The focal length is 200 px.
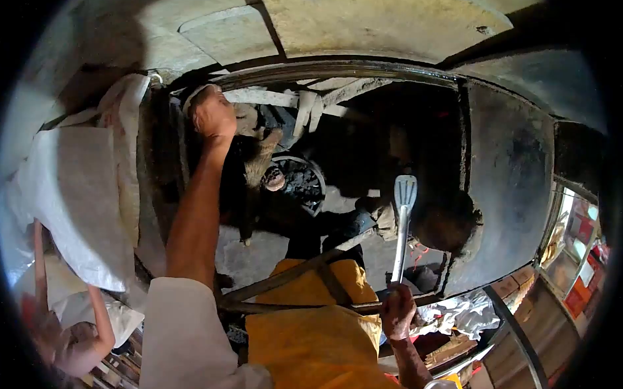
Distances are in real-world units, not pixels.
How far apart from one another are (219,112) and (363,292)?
621mm

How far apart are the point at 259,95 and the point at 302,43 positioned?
21.3cm

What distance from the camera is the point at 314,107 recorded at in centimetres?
55.6

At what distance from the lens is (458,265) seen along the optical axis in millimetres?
420

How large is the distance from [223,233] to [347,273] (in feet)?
2.891

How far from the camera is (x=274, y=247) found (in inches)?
46.09

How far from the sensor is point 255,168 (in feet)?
2.694

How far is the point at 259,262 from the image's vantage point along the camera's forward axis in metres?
1.230

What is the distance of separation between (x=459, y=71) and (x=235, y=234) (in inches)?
51.88

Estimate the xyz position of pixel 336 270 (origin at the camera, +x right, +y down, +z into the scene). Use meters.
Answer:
(0.086, 0.254, 0.649)

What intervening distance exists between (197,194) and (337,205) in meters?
0.934

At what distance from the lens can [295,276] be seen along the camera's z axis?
0.633 m

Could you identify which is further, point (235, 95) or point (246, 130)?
point (246, 130)

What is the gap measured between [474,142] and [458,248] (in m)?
0.269

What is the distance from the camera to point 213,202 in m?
0.310

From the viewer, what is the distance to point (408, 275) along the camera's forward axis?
1.240m

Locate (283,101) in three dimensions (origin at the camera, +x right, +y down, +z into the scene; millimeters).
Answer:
(-75, -253, 507)

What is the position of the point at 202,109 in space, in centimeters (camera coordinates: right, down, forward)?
(-20.3, -16.0, 31.5)

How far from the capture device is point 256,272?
127.4 cm
